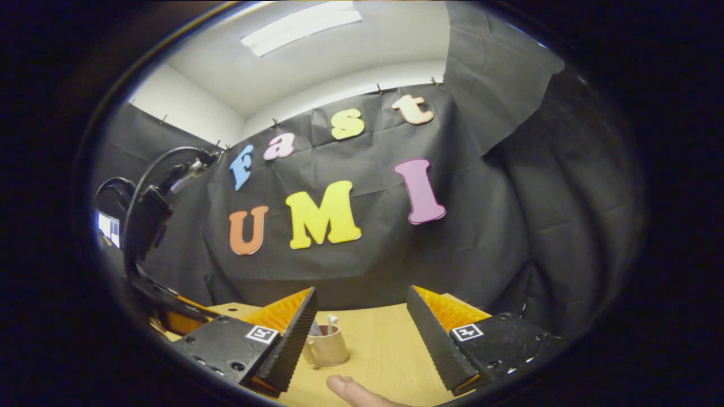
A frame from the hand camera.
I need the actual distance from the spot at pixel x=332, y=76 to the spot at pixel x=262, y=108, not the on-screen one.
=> 1.19 m
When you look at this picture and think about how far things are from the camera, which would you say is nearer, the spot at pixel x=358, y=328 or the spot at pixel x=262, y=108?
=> the spot at pixel x=358, y=328
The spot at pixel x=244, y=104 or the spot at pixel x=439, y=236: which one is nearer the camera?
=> the spot at pixel x=439, y=236
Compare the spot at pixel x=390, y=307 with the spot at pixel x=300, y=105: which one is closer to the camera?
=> the spot at pixel x=390, y=307
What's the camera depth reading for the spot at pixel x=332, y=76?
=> 1.74 m
